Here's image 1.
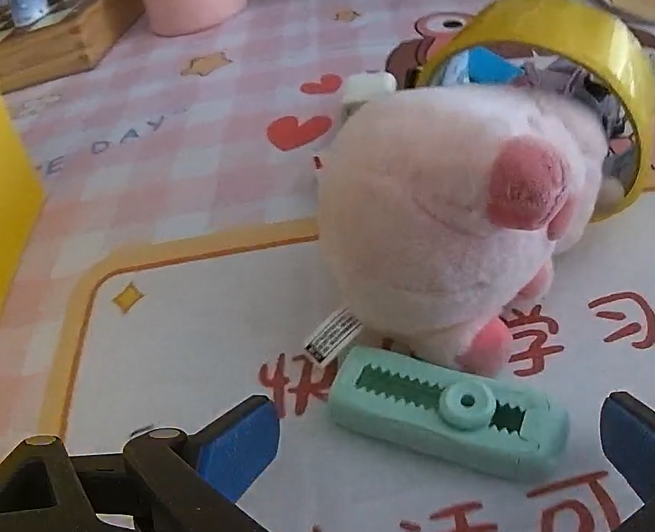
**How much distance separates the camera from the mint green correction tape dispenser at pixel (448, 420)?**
14.4 cm

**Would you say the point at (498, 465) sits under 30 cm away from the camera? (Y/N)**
Y

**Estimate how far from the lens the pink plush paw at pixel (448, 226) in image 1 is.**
13.2 cm

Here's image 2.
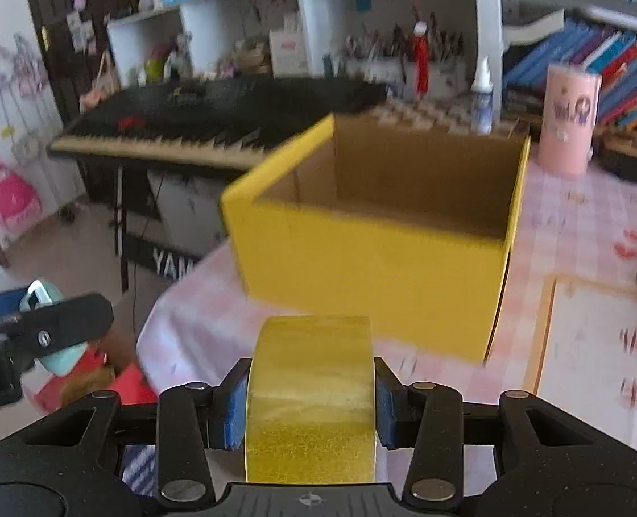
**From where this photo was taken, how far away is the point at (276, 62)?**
97.7 cm

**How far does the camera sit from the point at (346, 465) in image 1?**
15.8 cm

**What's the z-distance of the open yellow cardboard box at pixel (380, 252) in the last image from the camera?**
30.1 cm

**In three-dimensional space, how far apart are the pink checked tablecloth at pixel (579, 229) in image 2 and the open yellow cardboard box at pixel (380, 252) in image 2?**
31.7 cm

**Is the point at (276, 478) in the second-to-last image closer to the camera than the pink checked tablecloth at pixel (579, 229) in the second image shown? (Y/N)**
Y

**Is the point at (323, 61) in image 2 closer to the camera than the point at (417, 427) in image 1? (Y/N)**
N

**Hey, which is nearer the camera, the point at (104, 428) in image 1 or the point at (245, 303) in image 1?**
The point at (104, 428) in image 1

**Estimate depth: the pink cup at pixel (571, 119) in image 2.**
50.7 cm

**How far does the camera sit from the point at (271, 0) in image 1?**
43.6 cm

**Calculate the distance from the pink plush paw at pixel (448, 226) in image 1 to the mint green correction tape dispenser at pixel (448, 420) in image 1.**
5.2 cm

